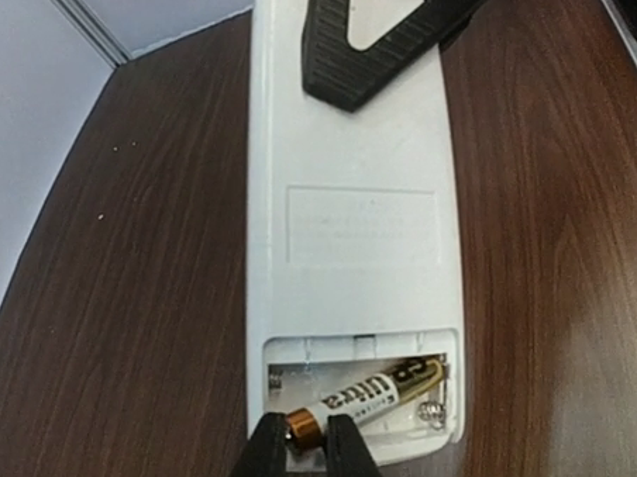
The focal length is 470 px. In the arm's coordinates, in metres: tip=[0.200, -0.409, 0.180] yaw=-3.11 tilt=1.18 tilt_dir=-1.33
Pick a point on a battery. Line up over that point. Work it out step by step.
Battery: at (395, 386)
Going straight down, the gripper lands at: (312, 435)
Offset right in the picture ~ 0.016 m
Offset up in the picture ~ 0.012 m
Picture right, in the arm's axes = (cos(yaw), sin(yaw)) = (cos(-3.11), sin(-3.11)) = (-1.000, -0.032)
Picture up, in the arm's axes = (-sin(yaw), cos(yaw)) = (0.032, -1.000)
Move = offset right * picture right + offset up * picture up = 0.016 * (-1.000, -0.032) + 0.012 * (0.032, -1.000) = (-0.016, -0.013) m
New position = tip + move = (0.200, -0.409) + (-0.016, -0.013) = (0.184, -0.422) m
Length of the move = sqrt((-0.016)**2 + (-0.013)**2) = 0.021 m
Already lined up (within 0.02 m)? 0.021 >= 0.02, so no
